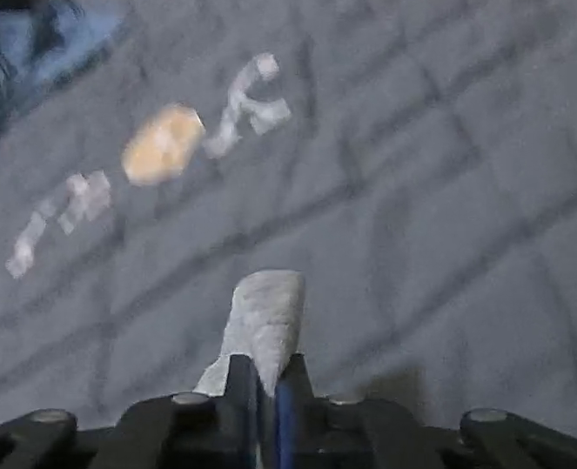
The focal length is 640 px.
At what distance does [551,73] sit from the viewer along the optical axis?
0.257 meters

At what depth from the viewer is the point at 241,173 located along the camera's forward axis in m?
0.327

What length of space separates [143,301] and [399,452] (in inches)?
8.98

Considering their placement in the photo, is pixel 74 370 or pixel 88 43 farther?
pixel 88 43

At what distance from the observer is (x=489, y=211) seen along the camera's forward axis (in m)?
0.226

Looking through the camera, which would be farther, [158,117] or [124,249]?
[158,117]

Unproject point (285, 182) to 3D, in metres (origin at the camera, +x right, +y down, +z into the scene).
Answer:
(-0.001, -0.024, 0.304)

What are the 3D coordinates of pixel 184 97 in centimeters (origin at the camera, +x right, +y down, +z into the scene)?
(-6.8, -9.0, 41.8)

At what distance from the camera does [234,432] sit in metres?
0.100

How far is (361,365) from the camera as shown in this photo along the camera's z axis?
212 millimetres

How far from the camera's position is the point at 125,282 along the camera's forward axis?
311mm

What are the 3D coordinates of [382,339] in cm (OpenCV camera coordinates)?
(3.2, 3.5, 21.5)

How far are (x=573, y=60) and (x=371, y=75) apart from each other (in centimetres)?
11.1

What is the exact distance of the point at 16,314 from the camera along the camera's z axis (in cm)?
34.0

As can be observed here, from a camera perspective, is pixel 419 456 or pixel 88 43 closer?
pixel 419 456

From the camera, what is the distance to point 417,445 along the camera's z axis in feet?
0.281

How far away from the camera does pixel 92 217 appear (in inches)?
14.64

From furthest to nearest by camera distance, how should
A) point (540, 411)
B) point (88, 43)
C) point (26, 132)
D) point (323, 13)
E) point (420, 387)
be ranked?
point (88, 43) > point (26, 132) > point (323, 13) > point (420, 387) > point (540, 411)

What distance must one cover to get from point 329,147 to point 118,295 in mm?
124

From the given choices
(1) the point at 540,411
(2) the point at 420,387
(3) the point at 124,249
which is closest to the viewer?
(1) the point at 540,411

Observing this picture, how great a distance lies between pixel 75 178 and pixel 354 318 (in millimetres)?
271

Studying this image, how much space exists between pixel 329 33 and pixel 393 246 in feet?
0.637

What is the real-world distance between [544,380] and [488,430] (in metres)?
0.096
